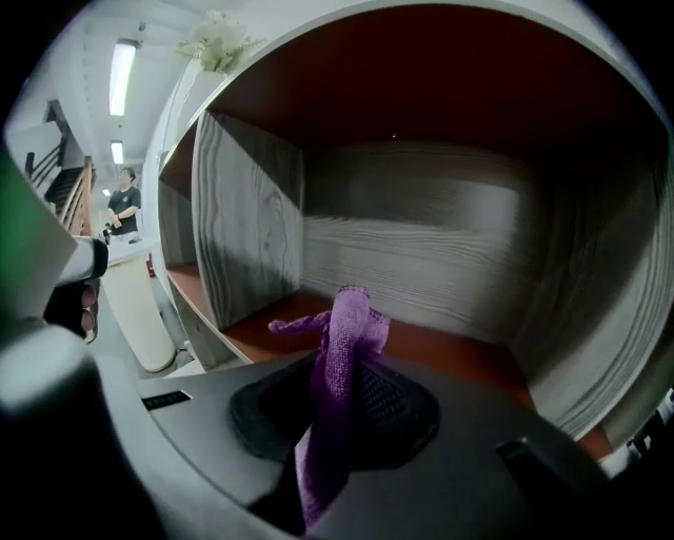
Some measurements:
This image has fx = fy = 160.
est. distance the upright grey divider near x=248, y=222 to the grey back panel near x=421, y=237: 7 inches
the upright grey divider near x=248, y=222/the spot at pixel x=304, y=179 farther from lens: the spot at pixel x=304, y=179
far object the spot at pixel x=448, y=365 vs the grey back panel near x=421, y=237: the grey back panel near x=421, y=237
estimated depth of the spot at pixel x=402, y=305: 7 inches
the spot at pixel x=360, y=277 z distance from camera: 8 inches
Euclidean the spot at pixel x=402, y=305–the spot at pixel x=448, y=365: 3 inches
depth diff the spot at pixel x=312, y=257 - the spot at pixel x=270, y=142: 4 inches
